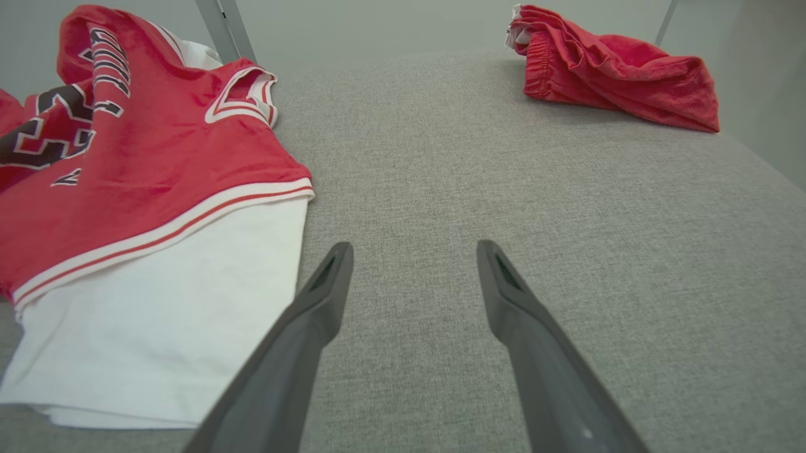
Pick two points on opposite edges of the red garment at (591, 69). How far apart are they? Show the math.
True size ≈ 19.4 cm
Edges: (507, 43), (717, 109)
Size in the image = √((717 − 507)² + (109 − 43)²) = 220 px
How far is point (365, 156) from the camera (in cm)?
22.5
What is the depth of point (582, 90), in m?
0.25
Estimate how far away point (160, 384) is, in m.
0.13
